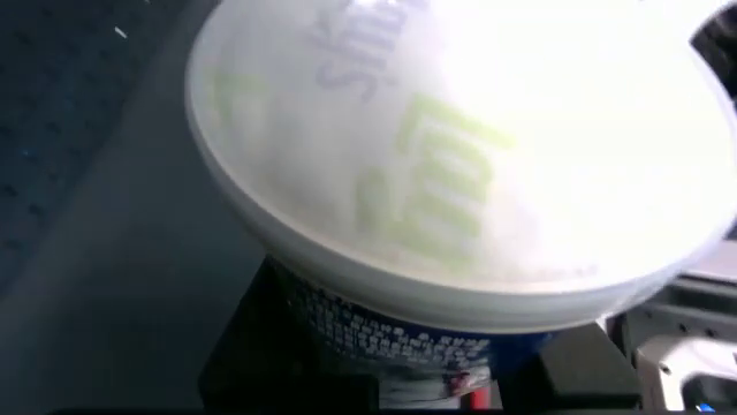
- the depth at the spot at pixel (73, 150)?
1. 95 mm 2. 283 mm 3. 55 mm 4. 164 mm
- 2. 283 mm
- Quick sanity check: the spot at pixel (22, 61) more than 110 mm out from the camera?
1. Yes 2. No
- 1. Yes
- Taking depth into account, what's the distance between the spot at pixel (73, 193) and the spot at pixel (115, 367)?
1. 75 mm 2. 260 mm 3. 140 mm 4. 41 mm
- 3. 140 mm
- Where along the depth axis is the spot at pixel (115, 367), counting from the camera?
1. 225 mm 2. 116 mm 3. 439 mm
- 1. 225 mm
